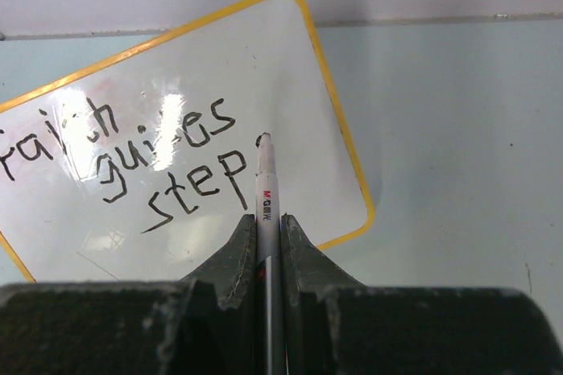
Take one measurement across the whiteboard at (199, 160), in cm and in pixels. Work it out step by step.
Actual size ≈ 29.4 cm
Edge pixels: (3, 244), (338, 101)
Apparent size = √((338 − 3)² + (244 − 101)²) = 364 px
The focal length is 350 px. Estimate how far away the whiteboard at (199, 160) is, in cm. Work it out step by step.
Depth = focal length × actual size / apparent size = 350 × 29.4 / 364 = 28.3 cm
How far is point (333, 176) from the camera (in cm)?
28.4
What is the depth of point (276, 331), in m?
0.10
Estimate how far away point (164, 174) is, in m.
0.28
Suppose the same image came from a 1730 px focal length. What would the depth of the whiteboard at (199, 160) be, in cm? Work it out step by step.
Depth = focal length × actual size / apparent size = 1730 × 29.4 / 364 = 139.7 cm
